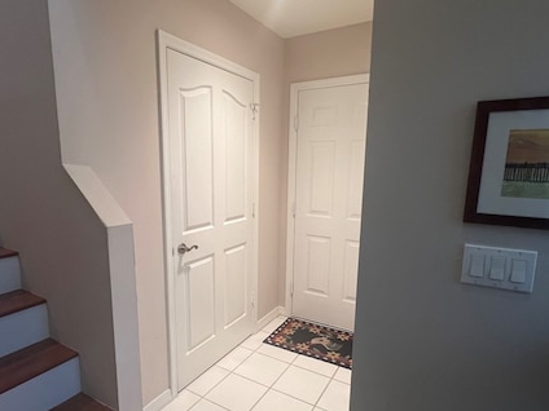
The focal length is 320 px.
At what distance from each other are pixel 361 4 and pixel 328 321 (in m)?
2.48

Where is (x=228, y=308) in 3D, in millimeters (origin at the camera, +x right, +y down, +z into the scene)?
(-361, 794, 2399)

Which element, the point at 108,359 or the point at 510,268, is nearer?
the point at 510,268

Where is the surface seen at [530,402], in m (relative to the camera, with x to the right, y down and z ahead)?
(0.70, 0.55, 0.91)

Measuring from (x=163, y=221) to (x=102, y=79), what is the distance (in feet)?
2.54

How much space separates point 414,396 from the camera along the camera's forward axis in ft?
3.46

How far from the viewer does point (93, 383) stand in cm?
138

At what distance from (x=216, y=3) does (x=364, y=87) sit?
1.22 meters

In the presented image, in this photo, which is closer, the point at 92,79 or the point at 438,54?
the point at 438,54

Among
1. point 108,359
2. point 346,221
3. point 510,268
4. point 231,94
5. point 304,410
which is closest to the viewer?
point 510,268

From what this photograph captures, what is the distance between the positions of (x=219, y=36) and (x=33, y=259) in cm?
171

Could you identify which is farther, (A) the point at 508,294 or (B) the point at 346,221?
(B) the point at 346,221

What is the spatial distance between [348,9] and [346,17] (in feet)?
0.39

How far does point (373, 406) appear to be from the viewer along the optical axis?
1.12 m

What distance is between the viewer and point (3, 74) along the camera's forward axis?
1.47 m

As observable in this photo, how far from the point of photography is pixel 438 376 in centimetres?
102

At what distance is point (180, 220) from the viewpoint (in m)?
1.91

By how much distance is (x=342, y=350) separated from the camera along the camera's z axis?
2529 mm

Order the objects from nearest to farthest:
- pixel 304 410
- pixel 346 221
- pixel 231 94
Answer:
1. pixel 304 410
2. pixel 231 94
3. pixel 346 221

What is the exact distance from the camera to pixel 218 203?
2213 mm

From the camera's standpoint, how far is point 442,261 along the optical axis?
98cm

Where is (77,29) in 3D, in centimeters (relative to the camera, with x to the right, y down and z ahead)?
(-84, -74, 134)

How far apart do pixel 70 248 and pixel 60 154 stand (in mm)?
415
